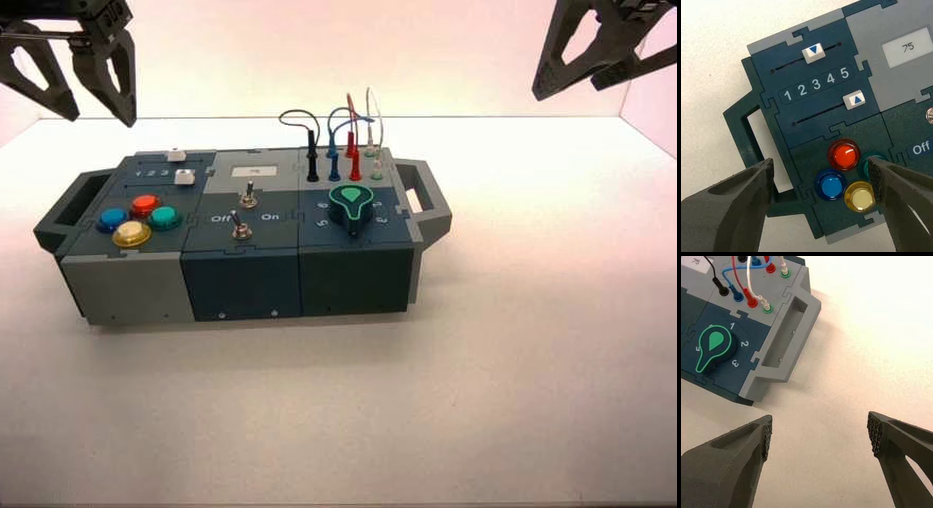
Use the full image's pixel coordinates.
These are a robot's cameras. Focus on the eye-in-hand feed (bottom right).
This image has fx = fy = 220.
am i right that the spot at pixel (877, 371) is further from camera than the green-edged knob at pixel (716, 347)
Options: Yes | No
Yes
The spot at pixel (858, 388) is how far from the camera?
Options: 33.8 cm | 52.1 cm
33.8 cm
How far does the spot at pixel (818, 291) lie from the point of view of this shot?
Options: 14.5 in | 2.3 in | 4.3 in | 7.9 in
14.5 in
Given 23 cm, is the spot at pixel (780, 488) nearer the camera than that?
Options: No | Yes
No
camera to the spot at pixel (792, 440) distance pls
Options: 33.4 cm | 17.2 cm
33.4 cm
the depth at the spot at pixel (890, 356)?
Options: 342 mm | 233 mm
342 mm
